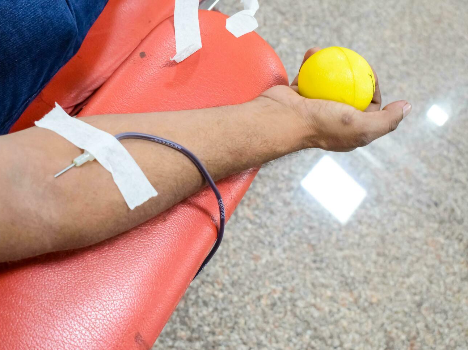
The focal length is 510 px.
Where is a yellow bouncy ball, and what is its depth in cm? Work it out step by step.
Location: (337, 77)
Endpoints: (300, 69), (374, 85)
Span in pixels = √((374 - 300)² + (85 - 69)²) = 76 px
Physical span ≈ 6.5 cm
Depth = focal length × physical span / span in pixels = 510 × 6.5 / 76 = 43.6 cm
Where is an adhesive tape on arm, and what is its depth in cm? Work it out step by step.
Location: (103, 154)
Endpoints: (52, 110), (153, 196)
Span in pixels = √((153 - 52)² + (196 - 110)²) = 133 px
Physical span ≈ 9.7 cm
Depth = focal length × physical span / span in pixels = 510 × 9.7 / 133 = 37.2 cm
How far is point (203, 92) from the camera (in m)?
0.464
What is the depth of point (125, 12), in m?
0.493
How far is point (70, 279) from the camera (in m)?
0.373
